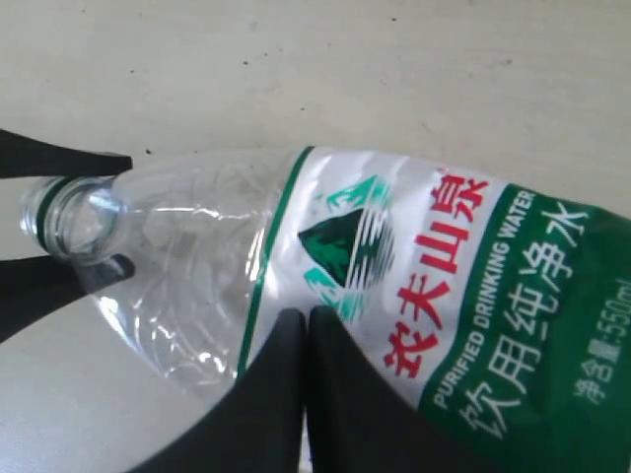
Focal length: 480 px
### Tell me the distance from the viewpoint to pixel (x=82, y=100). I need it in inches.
around 8.0 inches

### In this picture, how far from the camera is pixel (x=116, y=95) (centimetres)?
around 19.4 centimetres

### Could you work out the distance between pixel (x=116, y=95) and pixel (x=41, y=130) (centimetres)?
around 4.6 centimetres

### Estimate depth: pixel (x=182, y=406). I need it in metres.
around 0.166 metres

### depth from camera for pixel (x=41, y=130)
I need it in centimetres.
around 21.4 centimetres

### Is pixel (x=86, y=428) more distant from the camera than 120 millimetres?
yep

